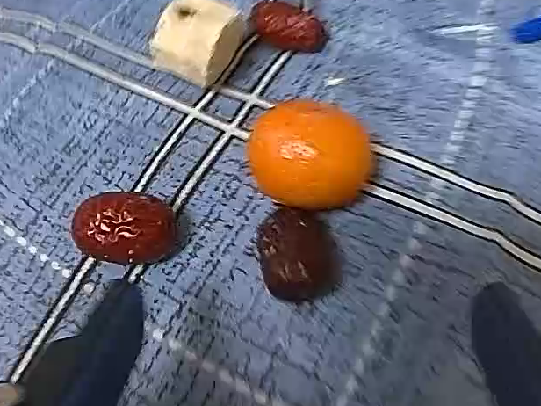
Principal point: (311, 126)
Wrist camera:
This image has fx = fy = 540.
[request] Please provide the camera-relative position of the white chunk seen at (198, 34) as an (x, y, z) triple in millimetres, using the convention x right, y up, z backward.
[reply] (-36, 36, -175)
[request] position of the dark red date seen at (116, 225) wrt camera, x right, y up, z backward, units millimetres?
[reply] (-54, -23, -146)
